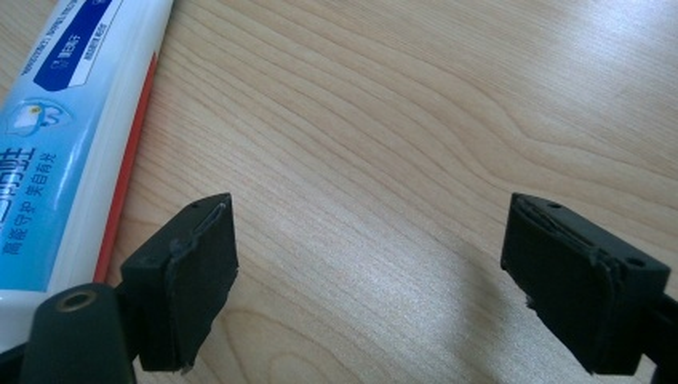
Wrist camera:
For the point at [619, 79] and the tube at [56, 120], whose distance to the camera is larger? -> The point at [619, 79].
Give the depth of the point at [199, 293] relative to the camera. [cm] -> 7.2 cm.
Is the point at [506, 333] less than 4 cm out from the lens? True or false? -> False.
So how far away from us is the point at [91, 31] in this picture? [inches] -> 5.1 in.
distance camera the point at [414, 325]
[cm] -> 10.5 cm.
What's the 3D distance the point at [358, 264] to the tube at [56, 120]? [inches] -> 4.0 in.
